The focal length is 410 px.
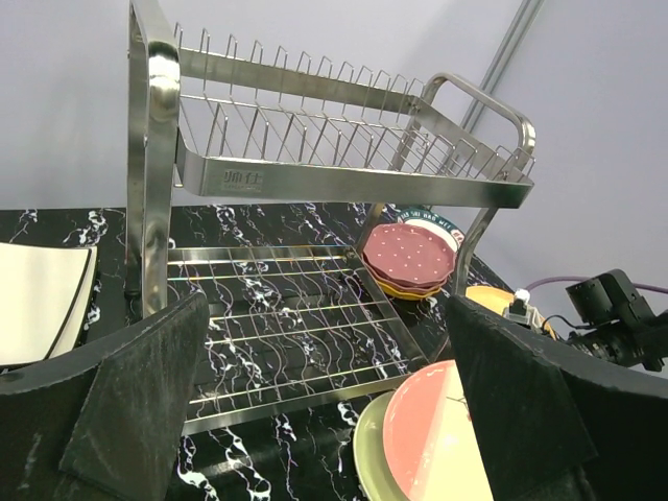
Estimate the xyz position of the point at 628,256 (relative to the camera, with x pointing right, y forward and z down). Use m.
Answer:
(0.574, 0.788, 0.004)

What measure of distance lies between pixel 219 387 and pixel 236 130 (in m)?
0.48

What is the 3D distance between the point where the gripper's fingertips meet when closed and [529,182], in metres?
0.36

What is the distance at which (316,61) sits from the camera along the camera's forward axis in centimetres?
75.9

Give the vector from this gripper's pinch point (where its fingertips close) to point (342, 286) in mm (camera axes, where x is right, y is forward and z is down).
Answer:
(16, 639, 43)

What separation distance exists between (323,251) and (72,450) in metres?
0.77

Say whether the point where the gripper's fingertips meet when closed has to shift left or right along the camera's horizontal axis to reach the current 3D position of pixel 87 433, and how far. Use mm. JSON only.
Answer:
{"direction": "left", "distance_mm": 44}

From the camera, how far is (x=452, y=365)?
61.5 centimetres

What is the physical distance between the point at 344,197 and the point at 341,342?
39.6cm

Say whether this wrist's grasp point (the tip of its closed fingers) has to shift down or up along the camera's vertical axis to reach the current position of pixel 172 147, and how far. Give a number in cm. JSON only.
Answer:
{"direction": "up", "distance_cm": 9.7}

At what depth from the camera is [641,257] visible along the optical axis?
77.2cm

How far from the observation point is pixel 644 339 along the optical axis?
0.47 meters

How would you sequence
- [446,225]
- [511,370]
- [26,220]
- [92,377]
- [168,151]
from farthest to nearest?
[446,225]
[26,220]
[168,151]
[511,370]
[92,377]

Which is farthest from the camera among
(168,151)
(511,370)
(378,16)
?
(378,16)

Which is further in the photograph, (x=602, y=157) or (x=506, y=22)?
(x=506, y=22)

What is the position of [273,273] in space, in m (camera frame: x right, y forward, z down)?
(-0.114, 0.754, 0.036)

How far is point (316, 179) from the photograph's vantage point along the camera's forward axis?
304mm

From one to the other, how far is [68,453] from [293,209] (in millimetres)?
894

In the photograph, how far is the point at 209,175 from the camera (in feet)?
0.89

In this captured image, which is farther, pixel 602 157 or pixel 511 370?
pixel 602 157

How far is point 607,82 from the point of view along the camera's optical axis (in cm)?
79.3

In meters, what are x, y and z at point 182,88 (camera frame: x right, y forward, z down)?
(-0.257, 0.677, -0.278)

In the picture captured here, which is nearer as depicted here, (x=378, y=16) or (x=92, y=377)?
(x=92, y=377)

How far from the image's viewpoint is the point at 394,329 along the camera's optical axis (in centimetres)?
73.8

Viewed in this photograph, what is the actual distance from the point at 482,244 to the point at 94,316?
887mm

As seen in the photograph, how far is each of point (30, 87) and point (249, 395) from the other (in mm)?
539

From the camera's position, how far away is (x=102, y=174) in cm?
71.2
